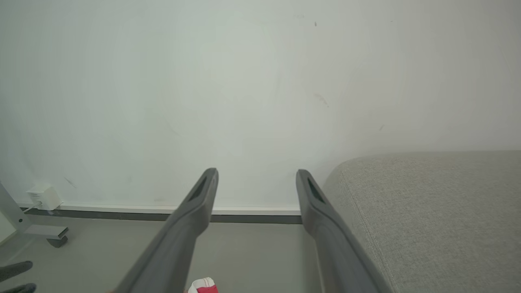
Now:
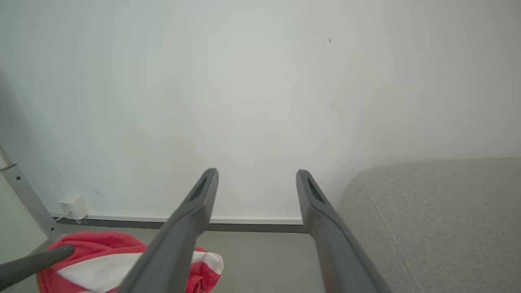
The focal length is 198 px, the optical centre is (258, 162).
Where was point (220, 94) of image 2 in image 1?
[198, 77]
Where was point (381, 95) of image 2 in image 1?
[366, 84]
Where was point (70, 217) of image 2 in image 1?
[40, 208]
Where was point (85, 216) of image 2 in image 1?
[57, 207]
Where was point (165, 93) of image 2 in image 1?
[139, 75]
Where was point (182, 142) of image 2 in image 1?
[158, 129]
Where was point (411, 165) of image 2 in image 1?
[392, 156]
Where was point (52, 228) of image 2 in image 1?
[20, 220]
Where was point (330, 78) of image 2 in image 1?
[314, 65]
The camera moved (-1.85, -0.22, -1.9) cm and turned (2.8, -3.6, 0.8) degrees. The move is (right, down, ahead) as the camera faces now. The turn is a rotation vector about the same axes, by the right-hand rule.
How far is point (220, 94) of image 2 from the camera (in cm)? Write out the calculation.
Same point in image 1: (198, 77)
Lens distortion: small
With the camera's turn undone = (198, 77) rotated by (-2.8, 3.6, -0.8) degrees = (211, 90)
Parallax in x = 211 − 220 = -9 px, too small to triangulate
Depth ≈ 53.4 cm
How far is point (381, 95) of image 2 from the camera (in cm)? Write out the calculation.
Same point in image 1: (366, 84)
Lens distortion: small
With the camera's turn undone = (366, 84) rotated by (-2.8, 3.6, -0.8) degrees = (379, 91)
Parallax in y = 91 − 95 = -4 px, too small to triangulate
Depth ≈ 47.3 cm
